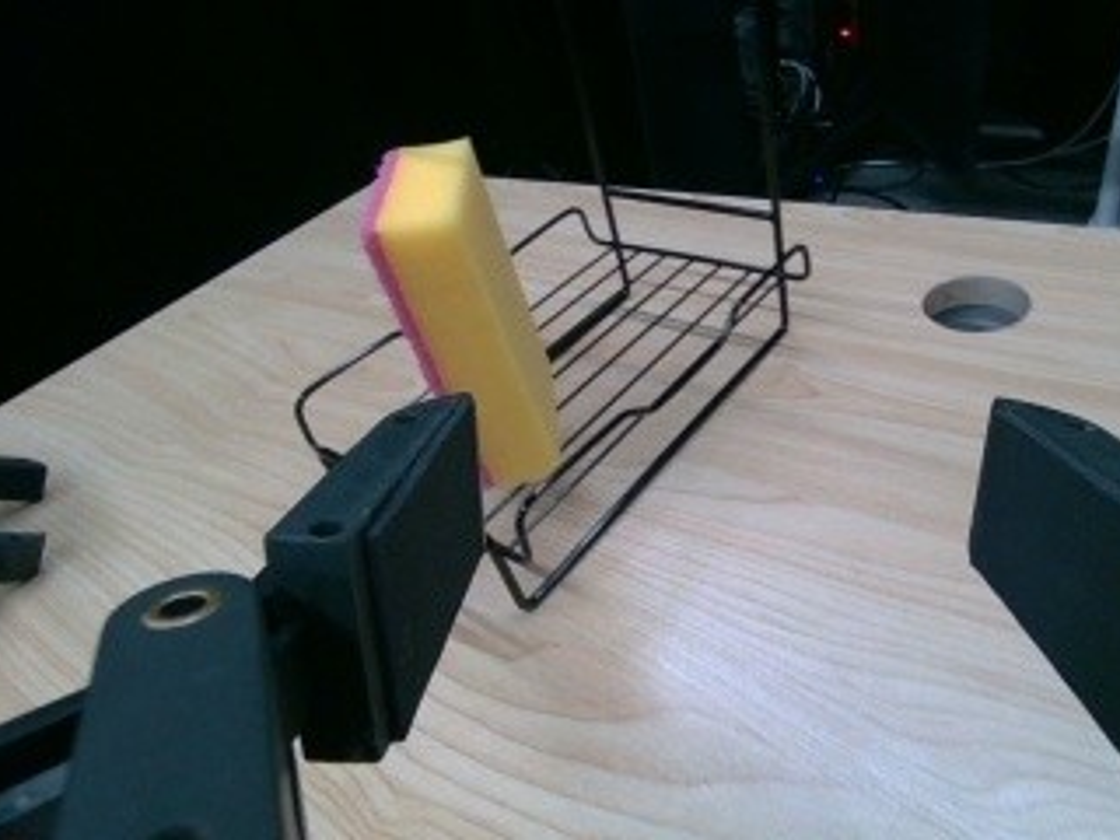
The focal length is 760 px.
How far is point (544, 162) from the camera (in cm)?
148.6
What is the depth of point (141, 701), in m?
0.054
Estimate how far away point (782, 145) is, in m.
1.782
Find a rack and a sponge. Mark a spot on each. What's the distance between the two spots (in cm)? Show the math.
Rack: pixel (659, 320), depth ≈ 41.9 cm
Sponge: pixel (435, 236), depth ≈ 21.9 cm
Offset in the image plane ≈ 6.3 cm
Depth offset = 41.9 − 21.9 = 20.0 cm
Straight-line distance = √(offset in the image plane² + depth offset²) = √(6.3² + 20.0²) = 21.0 cm
